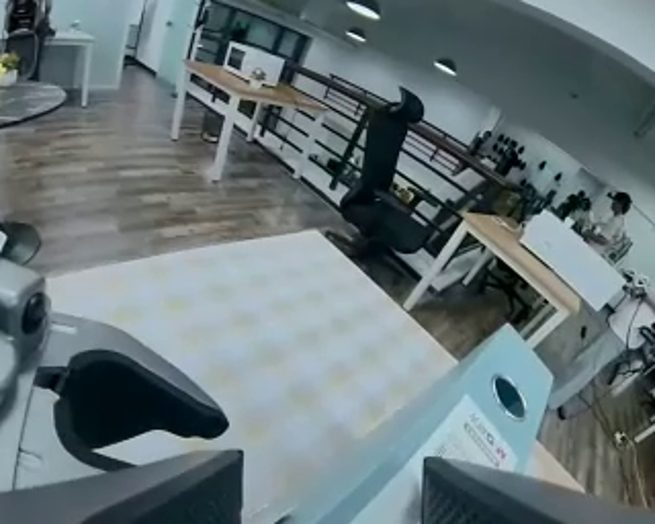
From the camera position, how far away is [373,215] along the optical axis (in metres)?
1.75

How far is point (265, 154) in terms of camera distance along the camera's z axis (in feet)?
11.02

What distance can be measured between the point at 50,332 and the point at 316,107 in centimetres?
282.4

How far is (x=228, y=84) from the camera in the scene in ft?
6.88

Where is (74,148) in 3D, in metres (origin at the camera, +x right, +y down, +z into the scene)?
(-2.021, -0.974, 2.070)

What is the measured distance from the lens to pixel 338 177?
291.6 cm

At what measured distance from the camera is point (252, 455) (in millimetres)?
281

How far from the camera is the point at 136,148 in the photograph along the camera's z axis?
7.904 feet

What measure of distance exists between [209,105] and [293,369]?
4641 millimetres

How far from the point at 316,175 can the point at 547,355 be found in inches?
111.91

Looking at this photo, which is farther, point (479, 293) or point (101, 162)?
point (479, 293)

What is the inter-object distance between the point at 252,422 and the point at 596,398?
11.243 feet

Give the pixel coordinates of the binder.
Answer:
(408, 461)

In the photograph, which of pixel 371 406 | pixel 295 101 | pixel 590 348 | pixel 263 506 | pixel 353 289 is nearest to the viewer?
pixel 263 506

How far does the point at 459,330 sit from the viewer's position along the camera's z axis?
2076 millimetres

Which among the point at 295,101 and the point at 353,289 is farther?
the point at 295,101

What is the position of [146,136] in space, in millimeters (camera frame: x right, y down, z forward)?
(-1714, -1238, 2672)

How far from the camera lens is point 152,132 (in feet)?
9.21
